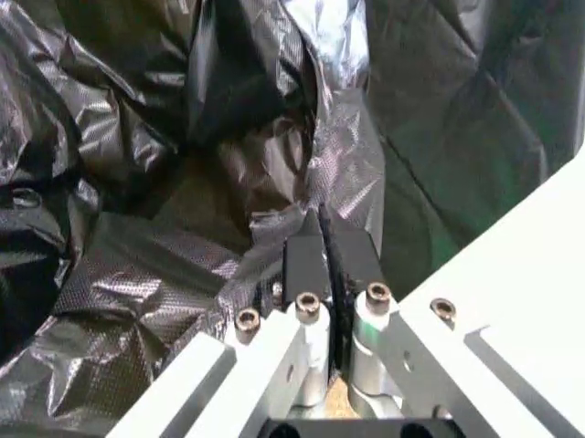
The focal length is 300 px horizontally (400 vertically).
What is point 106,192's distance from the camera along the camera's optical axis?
0.21 meters

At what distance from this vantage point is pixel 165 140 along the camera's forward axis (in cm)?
21.6

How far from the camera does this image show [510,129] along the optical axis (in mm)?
314

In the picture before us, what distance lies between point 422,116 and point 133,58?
1.015 ft

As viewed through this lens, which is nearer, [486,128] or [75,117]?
[75,117]

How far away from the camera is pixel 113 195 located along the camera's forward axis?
0.700 ft

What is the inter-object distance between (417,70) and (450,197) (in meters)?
0.12

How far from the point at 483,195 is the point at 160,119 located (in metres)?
0.34

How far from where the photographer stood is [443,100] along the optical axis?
34.4cm

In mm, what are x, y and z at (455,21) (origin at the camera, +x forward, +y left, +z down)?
(312, -179, -161)

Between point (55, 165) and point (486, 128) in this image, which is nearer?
point (55, 165)

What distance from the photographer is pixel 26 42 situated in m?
0.18

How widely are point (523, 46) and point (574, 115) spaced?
0.07 metres

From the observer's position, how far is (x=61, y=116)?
19.5 cm

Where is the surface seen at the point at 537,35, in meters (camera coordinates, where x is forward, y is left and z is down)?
(0.291, -0.248, -0.141)

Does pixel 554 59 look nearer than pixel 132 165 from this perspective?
No

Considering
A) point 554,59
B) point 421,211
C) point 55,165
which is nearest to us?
point 55,165

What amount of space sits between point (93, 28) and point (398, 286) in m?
0.40

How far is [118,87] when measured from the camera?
201 mm

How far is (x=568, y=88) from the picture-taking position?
0.28 meters

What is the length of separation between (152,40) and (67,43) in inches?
2.08

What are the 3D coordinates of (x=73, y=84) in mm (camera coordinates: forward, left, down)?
(195, 142, -69)

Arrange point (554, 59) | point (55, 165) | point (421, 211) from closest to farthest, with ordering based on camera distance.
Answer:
point (55, 165), point (554, 59), point (421, 211)
